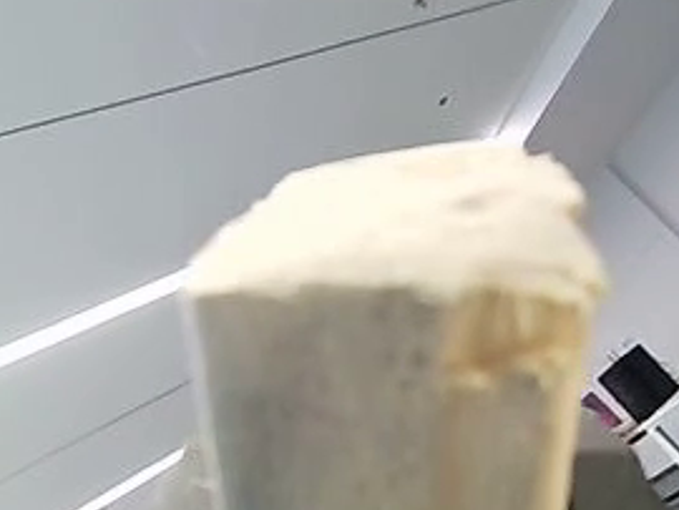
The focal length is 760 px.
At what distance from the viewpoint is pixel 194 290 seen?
0.054m

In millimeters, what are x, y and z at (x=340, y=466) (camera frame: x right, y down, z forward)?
(0, 16, 55)

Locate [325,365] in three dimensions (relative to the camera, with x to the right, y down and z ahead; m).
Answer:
(-0.001, 0.008, 0.054)

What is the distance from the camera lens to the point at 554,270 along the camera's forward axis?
53mm

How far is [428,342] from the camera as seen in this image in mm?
52

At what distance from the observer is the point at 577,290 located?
5.3 centimetres

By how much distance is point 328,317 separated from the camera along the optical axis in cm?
5.3

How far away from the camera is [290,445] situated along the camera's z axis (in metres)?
0.055

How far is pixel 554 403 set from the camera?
0.053 meters

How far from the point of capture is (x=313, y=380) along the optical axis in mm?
54

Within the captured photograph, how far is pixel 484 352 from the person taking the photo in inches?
2.06

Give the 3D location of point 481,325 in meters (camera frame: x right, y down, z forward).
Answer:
(0.010, 0.005, 0.052)
